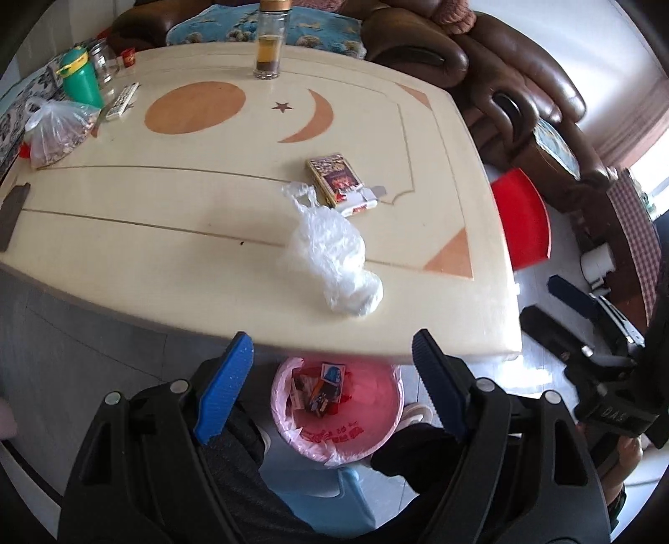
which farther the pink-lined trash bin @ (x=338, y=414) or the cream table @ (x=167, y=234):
The pink-lined trash bin
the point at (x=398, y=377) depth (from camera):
477 mm
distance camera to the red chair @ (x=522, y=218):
540 mm
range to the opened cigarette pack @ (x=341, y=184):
339 mm
